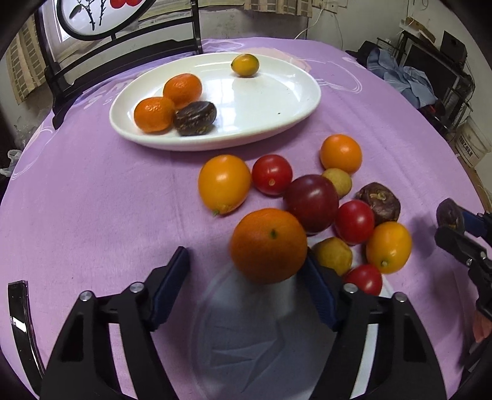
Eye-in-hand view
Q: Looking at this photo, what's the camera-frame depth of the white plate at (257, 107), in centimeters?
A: The depth is 19.6cm.
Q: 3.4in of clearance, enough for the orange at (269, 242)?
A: Yep.
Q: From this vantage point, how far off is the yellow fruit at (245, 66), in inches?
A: Somewhere near 8.8in.
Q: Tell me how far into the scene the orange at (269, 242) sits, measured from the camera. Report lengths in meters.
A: Around 0.091m.
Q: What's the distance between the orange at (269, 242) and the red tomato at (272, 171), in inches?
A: 2.1in or so.
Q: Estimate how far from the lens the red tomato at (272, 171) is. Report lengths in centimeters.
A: 12.5cm or so.
